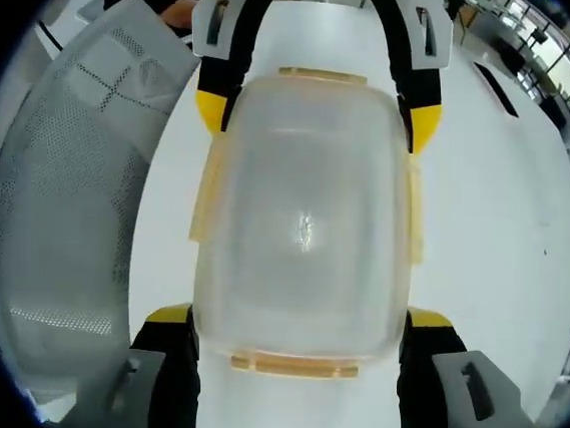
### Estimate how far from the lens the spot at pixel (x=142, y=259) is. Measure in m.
0.167

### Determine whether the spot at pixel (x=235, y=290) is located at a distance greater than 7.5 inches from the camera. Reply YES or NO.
NO

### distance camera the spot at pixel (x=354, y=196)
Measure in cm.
11.5

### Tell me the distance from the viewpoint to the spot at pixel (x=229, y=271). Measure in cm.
10.8

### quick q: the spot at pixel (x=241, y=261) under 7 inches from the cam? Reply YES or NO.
YES

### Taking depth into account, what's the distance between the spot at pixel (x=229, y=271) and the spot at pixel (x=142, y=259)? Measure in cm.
12.3

